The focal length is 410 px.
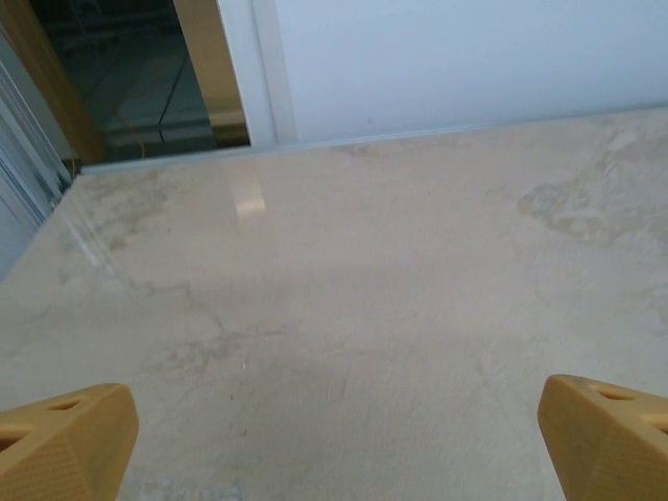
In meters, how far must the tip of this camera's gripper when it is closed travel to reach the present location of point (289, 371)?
0.170

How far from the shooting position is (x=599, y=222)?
0.328 meters

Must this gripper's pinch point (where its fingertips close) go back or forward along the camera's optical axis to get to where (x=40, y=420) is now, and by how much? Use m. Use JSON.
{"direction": "back", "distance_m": 0.020}

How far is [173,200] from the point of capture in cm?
41.2

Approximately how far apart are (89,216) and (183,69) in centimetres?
288.6

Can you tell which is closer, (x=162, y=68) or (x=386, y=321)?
(x=386, y=321)

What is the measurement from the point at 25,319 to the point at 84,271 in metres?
0.055

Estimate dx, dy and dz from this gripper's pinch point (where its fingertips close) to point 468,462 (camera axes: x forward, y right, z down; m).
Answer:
(0.113, 0.070, 0.076)

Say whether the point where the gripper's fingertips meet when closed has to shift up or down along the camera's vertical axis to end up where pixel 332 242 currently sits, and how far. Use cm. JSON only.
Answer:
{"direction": "up", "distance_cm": 3.9}

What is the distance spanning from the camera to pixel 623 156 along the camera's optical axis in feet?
1.297

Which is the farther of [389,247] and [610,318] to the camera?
[389,247]

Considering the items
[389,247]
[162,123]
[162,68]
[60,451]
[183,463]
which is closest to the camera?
[60,451]

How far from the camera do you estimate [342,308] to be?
0.948 ft

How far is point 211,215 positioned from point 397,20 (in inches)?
12.23

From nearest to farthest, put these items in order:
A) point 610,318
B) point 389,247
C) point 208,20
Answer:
1. point 610,318
2. point 389,247
3. point 208,20

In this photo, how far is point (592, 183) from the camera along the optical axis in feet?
1.206

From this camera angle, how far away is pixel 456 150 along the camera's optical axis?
0.430m

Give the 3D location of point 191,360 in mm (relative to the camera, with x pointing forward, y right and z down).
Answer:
(269, -92, 75)

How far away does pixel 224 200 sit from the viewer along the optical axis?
0.403 meters

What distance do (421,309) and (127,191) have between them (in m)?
0.335

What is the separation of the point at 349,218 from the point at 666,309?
23.5cm

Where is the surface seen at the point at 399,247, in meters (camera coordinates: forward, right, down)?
(0.330, 0.056, 0.000)

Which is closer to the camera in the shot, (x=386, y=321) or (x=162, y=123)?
(x=386, y=321)

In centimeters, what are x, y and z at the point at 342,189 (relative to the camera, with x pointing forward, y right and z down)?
(39.7, 1.3, -5.7)

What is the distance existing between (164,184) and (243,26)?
20.4 cm

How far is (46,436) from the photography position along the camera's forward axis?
0.068 m

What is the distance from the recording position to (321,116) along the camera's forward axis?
0.546 metres
